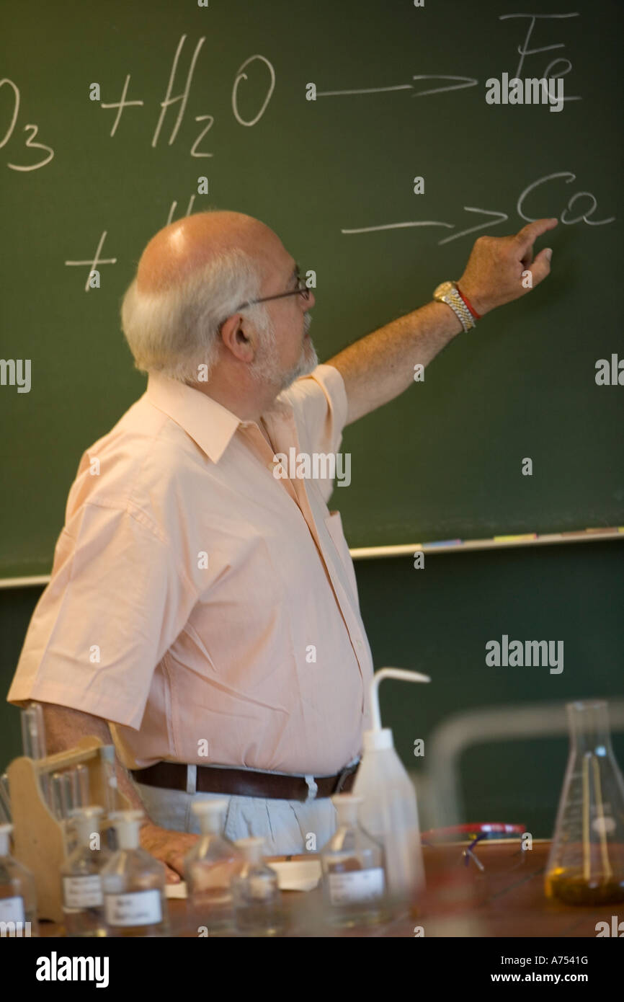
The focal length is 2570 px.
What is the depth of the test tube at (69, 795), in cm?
255.1
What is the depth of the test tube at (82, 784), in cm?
255.2
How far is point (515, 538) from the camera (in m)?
3.501
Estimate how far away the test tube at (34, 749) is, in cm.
257.0
